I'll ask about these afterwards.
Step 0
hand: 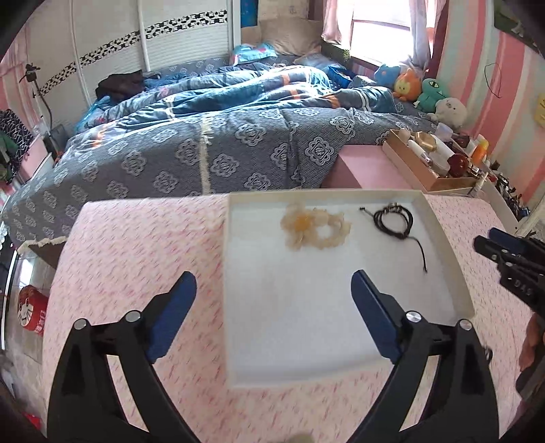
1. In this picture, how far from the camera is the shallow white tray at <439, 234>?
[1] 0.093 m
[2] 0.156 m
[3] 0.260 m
3
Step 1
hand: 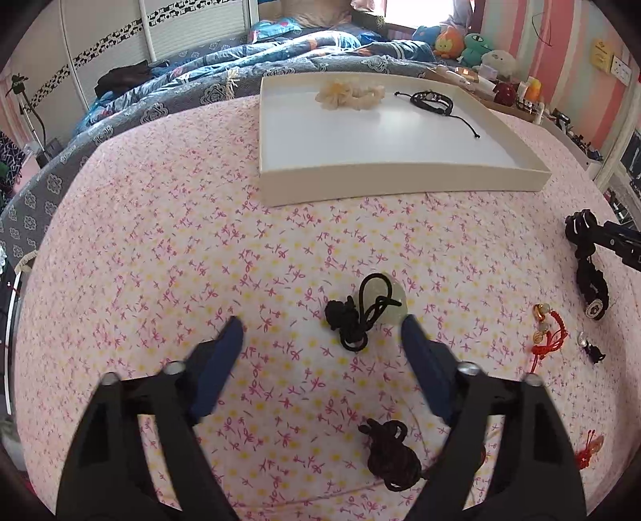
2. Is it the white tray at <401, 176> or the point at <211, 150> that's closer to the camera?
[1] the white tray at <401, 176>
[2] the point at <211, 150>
1
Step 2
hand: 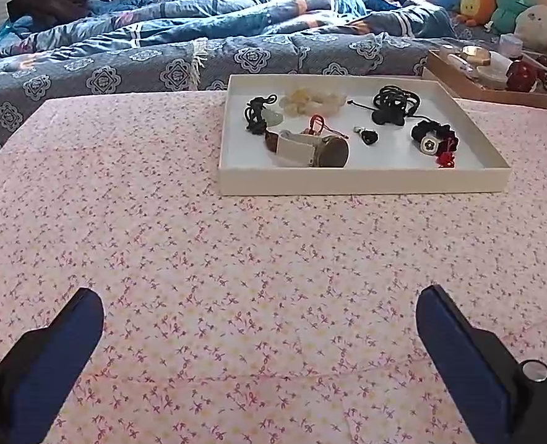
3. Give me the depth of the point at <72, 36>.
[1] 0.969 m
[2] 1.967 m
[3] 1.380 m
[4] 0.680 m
3
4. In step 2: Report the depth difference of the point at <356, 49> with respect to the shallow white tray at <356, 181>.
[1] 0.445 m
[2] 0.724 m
1
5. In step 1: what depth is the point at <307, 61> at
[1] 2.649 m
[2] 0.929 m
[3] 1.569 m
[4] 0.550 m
4
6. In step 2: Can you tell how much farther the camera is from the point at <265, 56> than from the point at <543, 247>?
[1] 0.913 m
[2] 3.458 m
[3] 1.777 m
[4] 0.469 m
4
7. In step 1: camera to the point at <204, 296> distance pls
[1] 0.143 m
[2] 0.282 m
1
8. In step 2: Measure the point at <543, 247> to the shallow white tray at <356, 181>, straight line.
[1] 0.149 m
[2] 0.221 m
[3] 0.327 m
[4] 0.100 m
2
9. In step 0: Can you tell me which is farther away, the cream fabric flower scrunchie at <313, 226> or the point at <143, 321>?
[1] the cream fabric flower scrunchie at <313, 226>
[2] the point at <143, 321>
1
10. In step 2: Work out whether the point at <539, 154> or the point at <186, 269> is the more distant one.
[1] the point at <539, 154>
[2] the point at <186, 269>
1
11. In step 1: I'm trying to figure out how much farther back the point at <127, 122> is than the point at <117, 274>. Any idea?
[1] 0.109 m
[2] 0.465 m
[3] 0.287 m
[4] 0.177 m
3
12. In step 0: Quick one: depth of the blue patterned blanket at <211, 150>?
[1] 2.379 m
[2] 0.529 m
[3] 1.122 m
2
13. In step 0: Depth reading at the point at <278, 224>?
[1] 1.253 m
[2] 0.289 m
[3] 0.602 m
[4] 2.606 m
2
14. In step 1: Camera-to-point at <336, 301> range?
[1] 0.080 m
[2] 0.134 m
2
